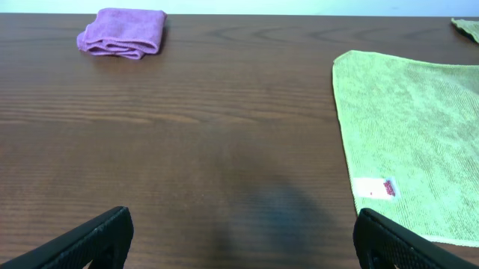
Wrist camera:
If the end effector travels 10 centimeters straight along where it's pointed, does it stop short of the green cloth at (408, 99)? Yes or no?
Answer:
yes
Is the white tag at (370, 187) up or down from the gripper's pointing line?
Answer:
To aim directly at the white tag at (370, 187), the end effector must shift, in its own frame, down.
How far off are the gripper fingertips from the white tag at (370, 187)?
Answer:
The fingertips are 20.6 centimeters from the white tag at (370, 187).
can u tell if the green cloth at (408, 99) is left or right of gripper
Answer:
That's right.
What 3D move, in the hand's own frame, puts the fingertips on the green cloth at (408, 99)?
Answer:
The fingertips will meet the green cloth at (408, 99) after a gripper-frame move of 24.2 centimeters to the right, 3.6 centimeters down and 26.8 centimeters forward.
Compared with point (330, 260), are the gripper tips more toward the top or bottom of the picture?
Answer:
The gripper tips are nearer the top of the picture than point (330, 260).
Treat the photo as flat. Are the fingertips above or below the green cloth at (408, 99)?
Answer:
In the photo, the fingertips are below the green cloth at (408, 99).
